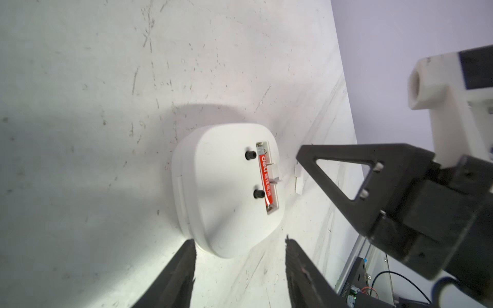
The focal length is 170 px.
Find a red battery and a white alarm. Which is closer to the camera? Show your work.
Red battery: pixel (266, 181), depth ≈ 14.9 cm
White alarm: pixel (221, 186), depth ≈ 11.7 cm
Compare the depths: 11.7 < 14.9
Answer: white alarm
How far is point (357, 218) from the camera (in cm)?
12.7
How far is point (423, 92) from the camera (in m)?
0.13
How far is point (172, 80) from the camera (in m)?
0.14
